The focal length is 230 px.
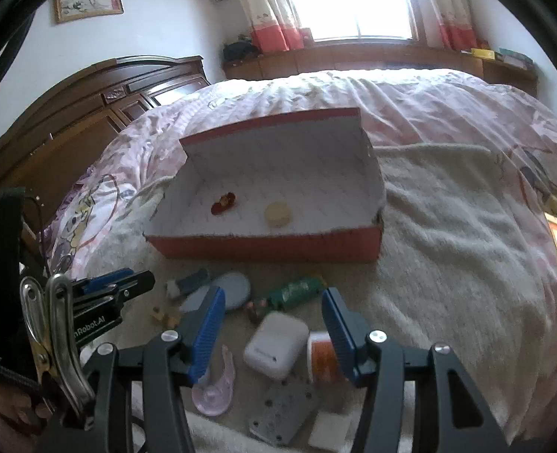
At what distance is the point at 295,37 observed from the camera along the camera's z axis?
1.856 meters

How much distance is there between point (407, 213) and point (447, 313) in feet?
0.404

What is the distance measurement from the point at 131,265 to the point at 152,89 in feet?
4.603

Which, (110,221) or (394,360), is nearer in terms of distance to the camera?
(394,360)

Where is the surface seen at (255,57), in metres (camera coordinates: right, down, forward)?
(-0.225, -1.761, 1.898)

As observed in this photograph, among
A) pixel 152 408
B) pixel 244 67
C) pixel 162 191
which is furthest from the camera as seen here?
pixel 244 67

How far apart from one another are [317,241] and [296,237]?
0.019 m

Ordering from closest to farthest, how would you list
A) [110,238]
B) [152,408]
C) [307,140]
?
1. [152,408]
2. [307,140]
3. [110,238]

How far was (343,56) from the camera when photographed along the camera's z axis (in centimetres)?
169.6

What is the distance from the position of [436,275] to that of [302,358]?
5.82 inches

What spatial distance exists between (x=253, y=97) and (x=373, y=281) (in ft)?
2.180

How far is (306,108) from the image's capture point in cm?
46.5

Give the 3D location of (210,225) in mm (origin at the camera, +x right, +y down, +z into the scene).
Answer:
(-93, -2, 302)

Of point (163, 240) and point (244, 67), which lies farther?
point (244, 67)

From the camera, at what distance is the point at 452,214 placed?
210mm

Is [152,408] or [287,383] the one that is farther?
[287,383]

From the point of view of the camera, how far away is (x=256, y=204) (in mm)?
304

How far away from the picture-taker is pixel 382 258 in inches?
8.21

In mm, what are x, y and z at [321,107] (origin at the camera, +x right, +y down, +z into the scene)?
(95, -261, 446)

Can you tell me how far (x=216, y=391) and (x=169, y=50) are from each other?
6.664ft

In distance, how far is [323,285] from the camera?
20.1cm

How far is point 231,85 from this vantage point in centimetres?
112.4

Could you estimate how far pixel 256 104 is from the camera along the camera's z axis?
58.4 centimetres
